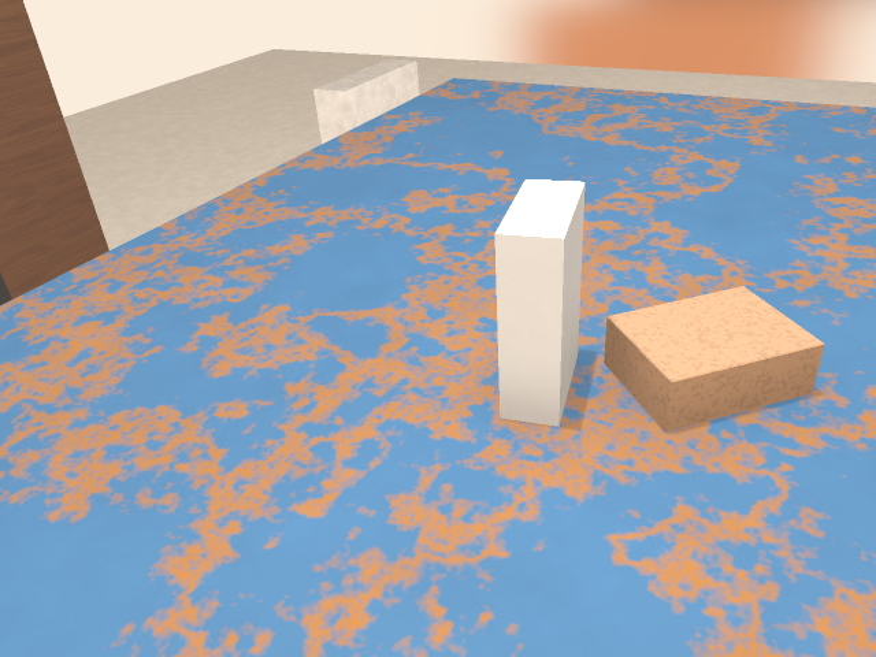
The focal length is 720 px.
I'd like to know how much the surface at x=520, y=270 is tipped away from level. 90 deg
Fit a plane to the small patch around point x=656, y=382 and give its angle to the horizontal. 90 deg
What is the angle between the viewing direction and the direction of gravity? 58 deg
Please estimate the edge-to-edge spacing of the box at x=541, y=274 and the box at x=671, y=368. 0.016 meters
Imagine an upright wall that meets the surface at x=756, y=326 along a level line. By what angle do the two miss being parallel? 90 deg
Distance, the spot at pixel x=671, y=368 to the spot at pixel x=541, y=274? 0.088 meters
